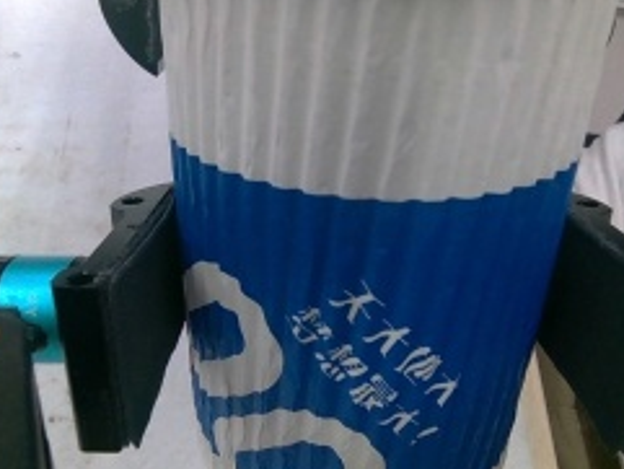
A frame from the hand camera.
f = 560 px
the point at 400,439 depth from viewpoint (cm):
8
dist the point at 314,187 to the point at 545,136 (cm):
3
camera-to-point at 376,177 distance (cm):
6
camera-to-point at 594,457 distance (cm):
25
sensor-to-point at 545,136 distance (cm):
7
